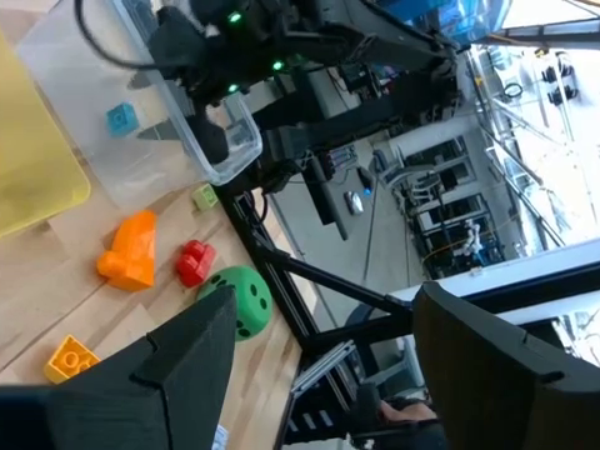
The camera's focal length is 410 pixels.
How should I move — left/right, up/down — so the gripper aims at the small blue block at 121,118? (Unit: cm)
Left 19.2 cm / up 1.9 cm

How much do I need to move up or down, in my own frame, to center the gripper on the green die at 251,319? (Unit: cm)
Down 24.0 cm

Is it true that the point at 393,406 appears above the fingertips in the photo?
No

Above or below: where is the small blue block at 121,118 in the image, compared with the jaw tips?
Above

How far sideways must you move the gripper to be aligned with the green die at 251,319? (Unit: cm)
Left 5.8 cm

